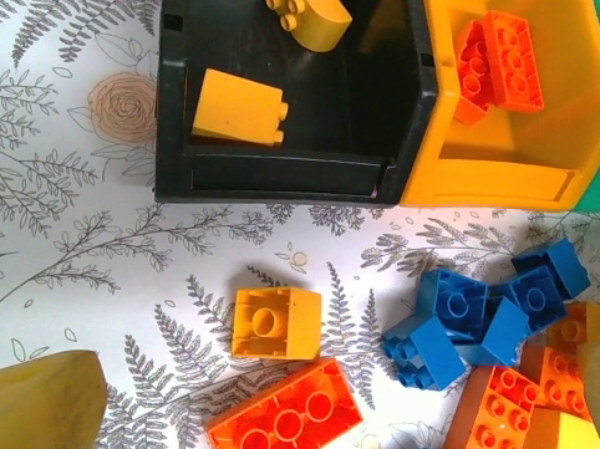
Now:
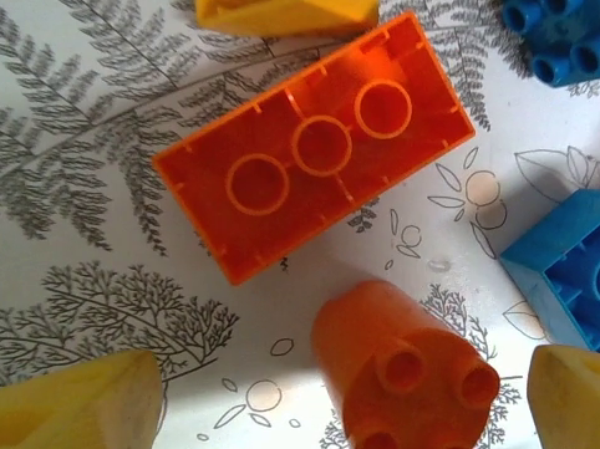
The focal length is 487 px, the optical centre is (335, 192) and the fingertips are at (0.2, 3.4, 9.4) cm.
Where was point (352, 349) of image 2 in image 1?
out of view
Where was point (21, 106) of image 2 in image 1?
[131, 391]
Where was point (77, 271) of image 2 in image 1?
out of view
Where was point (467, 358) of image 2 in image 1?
out of view
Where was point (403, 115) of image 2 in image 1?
[328, 409]
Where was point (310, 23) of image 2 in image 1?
[287, 359]
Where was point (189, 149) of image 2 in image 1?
[226, 426]
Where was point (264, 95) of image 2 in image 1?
[263, 397]
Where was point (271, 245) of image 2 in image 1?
out of view
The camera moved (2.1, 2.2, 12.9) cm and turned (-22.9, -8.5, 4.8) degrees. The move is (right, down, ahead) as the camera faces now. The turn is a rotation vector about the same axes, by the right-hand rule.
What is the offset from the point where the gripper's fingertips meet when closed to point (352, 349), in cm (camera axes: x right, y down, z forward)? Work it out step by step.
In image 1: out of view, so can't triangulate
Depth by eye ≈ 10.0 cm
Right of the camera = (x - centre x) × depth / focal length = (352 - 335) × 10.0 / 487 = 0.3 cm
Down from the camera = (y - centre y) × depth / focal length = (349 - 192) × 10.0 / 487 = 3.2 cm
From the fingertips = (right, down, depth) - fingertips = (0.3, 3.2, 10.0) - (0.2, 3.4, 9.4) = (0.1, -0.2, 0.6) cm
If I closed now, would that point be between the fingertips? maybe
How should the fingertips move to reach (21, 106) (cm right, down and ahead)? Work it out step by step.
In image 1: (131, 391)
Lens distortion: small
Without the rotation = (131, 391) rotated by (22.9, 8.5, -4.8) degrees = (232, 194)
Shift in x = 232 - 21 = 211 px
Pixels from centre = 232 - 335 = -103 px
Depth = (focal length × move right - pixels from centre × move ahead) / shift = (487 × 2.1 - (-103) × 12.9) / 211 = (1022.7 - (-1328.7)) / 211 = 2351.4 / 211 = 11.1 cm
Right of the camera = (x - centre x) × depth / focal length = (21 - 335) × 11.1 / 487 = -7.2 cm
Down from the camera = (y - centre y) × depth / focal length = (106 - 192) × 11.1 / 487 = -2.0 cm
From the fingertips = (right, down, depth) - fingertips = (-7.2, -2.0, 11.1) - (0.2, 3.4, 9.4) = (-7.4, -5.4, 1.7) cm
If I closed now, would that point be between the fingertips? no
